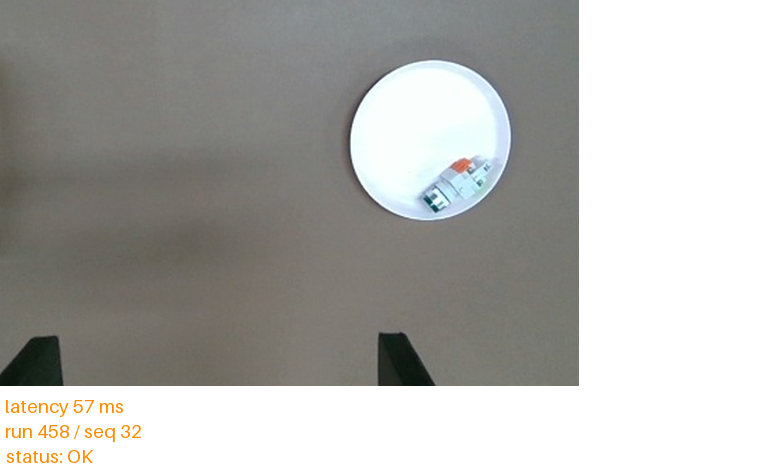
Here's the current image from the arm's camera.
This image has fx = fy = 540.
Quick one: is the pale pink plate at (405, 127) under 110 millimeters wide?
No
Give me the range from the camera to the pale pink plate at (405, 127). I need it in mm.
628 millimeters
